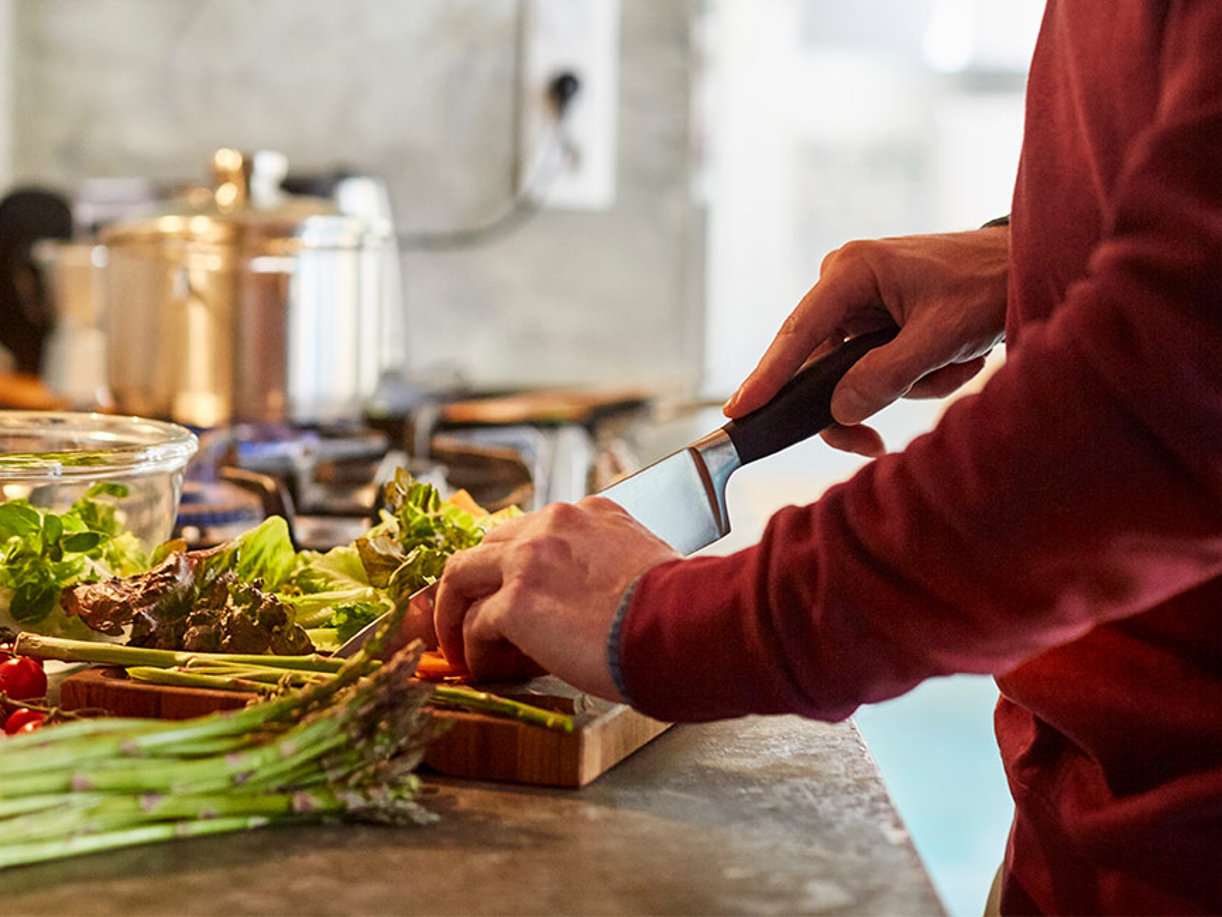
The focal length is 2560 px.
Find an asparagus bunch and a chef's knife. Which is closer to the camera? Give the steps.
Asparagus bunch: pixel (103, 782), depth: about 106.4 cm
Chef's knife: pixel (714, 462), depth: about 124.9 cm
Depths: 106.4 < 124.9
Answer: asparagus bunch
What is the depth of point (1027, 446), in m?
1.00
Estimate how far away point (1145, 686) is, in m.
1.10
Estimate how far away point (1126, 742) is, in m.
1.10
